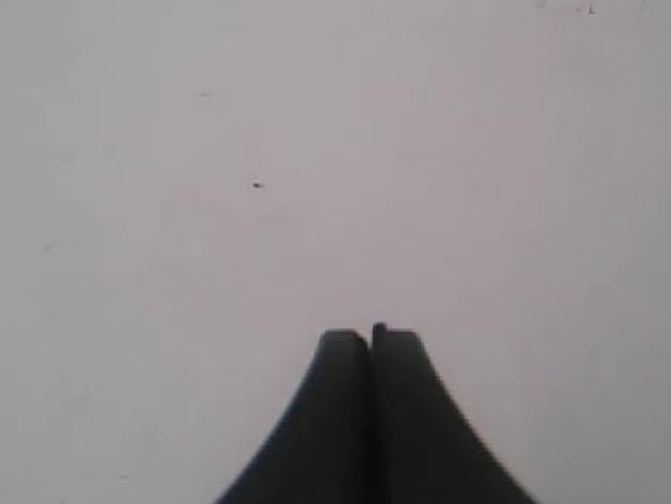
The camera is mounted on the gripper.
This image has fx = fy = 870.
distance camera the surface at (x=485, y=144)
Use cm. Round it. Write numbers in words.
thirty-two centimetres
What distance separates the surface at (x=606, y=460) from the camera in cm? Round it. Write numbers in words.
twenty-four centimetres
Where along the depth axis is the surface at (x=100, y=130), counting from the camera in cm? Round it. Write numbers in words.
thirty-four centimetres
